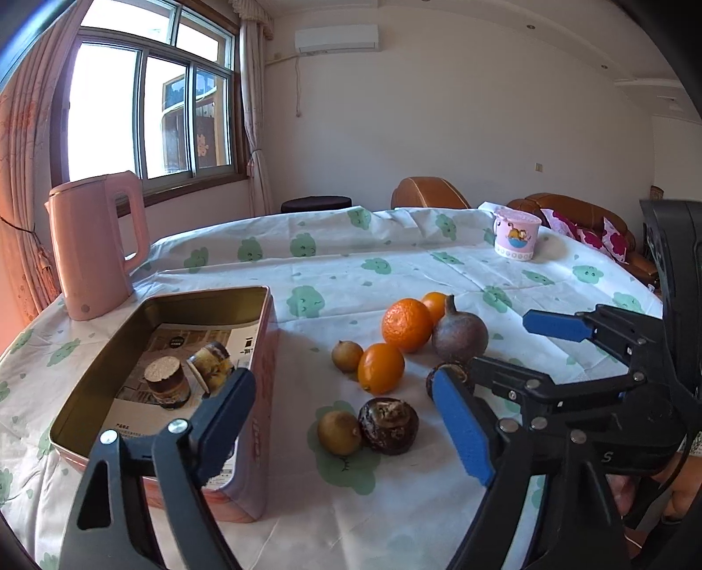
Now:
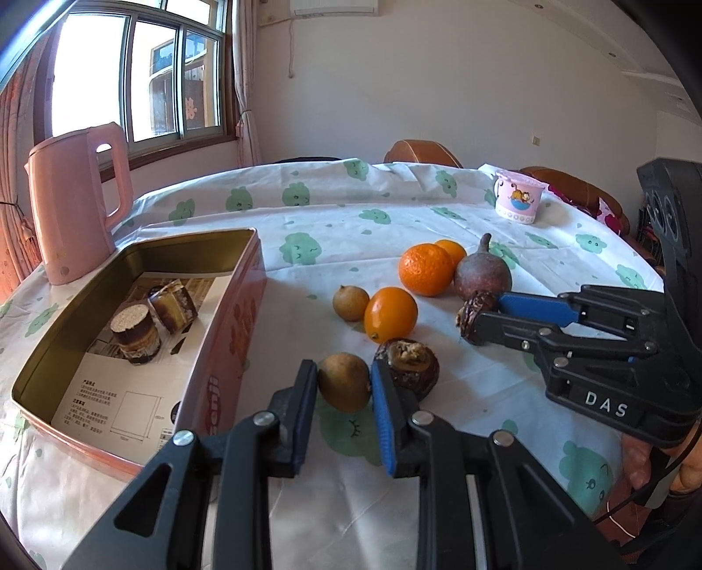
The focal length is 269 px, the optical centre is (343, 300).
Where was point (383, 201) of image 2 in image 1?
[385, 248]
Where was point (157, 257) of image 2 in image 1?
[176, 307]
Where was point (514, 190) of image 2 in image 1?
[511, 228]
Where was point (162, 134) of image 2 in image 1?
[175, 172]
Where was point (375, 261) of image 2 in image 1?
[373, 314]
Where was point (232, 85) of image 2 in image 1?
[242, 124]
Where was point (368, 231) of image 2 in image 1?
[369, 282]
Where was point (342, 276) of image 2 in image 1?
[342, 329]
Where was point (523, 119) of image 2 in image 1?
[524, 147]
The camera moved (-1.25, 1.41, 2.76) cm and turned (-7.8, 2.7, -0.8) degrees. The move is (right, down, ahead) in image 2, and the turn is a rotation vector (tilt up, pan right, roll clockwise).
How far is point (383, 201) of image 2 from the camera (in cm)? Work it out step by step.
Same point in image 1: (385, 248)
Lens distortion: small
Without the rotation = (385, 248) rotated by (7.8, -2.7, 0.8) degrees = (374, 210)
Shift in x = 374 − 383 = -9 px, too small to triangulate
Estimated depth ≈ 42.4 cm
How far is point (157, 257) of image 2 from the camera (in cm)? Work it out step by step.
Same point in image 1: (176, 307)
Lens distortion: too large to triangulate
Estimated depth ≈ 21.9 cm
